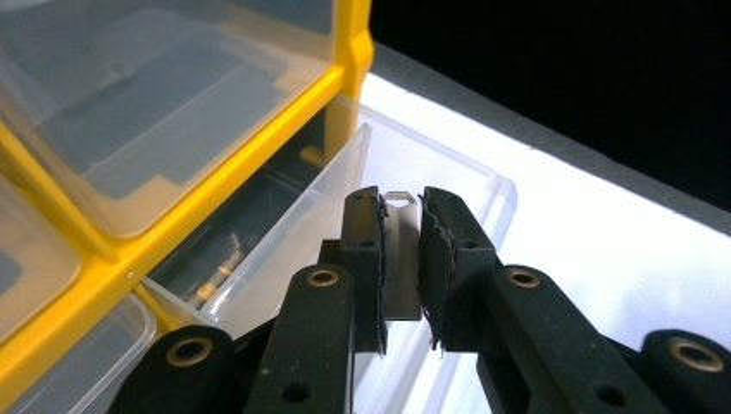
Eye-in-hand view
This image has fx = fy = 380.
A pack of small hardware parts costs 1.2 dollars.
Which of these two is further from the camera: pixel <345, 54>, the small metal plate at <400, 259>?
pixel <345, 54>
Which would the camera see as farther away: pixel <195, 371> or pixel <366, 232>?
pixel <366, 232>
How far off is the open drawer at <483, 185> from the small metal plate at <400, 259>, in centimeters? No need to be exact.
approx. 10 centimeters
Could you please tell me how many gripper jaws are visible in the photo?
There are two gripper jaws.
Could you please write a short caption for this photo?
Gripper beside an organizer
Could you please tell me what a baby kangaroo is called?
A joey
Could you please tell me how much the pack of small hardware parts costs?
The pack costs 1.2 dollars.
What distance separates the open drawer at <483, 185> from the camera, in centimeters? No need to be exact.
approx. 17 centimeters
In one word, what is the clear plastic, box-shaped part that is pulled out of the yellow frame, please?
Drawer
